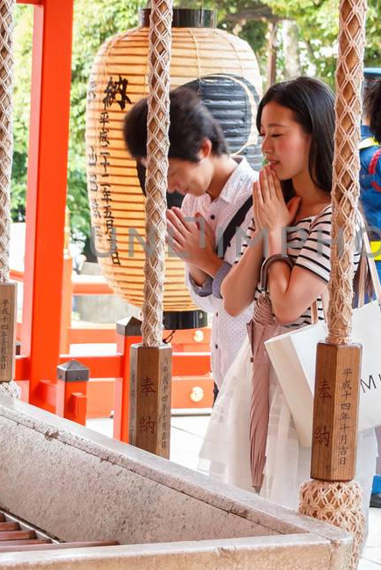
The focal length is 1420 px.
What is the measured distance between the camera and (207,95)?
5.11 metres

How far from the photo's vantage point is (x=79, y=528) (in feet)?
6.92

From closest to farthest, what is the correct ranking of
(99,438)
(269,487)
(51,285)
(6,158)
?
1. (99,438)
2. (6,158)
3. (269,487)
4. (51,285)

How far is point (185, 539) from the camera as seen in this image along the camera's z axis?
1.84 m

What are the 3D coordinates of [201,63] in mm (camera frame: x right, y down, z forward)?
(39, -808, 5161)

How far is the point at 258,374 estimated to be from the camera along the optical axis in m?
3.30

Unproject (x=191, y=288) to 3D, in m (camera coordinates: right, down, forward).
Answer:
(0.00, 0.01, 3.76)

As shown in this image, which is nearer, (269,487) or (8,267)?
(8,267)

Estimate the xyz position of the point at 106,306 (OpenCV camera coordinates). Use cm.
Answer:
(-86, 22, 1470)

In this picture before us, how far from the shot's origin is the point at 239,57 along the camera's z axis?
5302mm

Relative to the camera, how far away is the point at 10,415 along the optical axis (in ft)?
7.92

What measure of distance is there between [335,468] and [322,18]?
11.7 meters

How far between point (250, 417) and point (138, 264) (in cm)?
208

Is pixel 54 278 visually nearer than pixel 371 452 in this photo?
No

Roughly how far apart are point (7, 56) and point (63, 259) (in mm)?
3173

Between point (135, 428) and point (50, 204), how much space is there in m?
3.23

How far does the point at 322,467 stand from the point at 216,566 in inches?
12.9

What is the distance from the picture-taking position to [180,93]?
3.67m

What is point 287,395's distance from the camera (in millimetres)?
3012

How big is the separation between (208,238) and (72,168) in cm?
1416

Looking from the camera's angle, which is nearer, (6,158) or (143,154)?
(6,158)

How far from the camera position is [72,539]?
2106 millimetres

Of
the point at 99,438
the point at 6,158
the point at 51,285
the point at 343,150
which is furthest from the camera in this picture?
the point at 51,285
